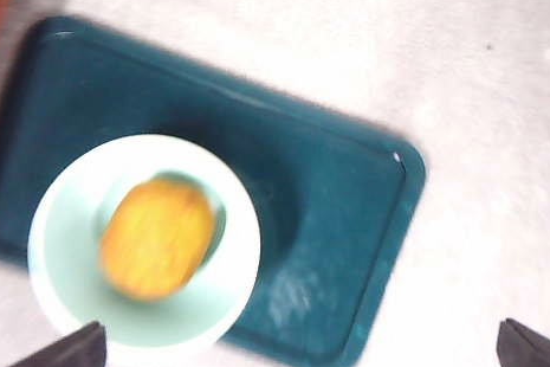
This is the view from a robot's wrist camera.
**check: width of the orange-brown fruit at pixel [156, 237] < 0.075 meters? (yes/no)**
yes

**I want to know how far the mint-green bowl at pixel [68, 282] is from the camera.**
30 centimeters

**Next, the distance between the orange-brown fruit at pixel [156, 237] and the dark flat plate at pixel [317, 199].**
10 centimeters

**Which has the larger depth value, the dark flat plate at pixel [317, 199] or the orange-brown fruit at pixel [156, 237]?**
the dark flat plate

